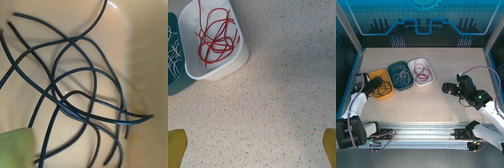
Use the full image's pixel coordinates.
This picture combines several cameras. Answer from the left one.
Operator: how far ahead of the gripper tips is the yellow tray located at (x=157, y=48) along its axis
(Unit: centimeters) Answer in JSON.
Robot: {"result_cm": 11.9}
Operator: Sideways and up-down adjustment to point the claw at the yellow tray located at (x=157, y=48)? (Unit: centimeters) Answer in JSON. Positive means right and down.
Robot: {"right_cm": 5.3, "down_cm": 0.0}
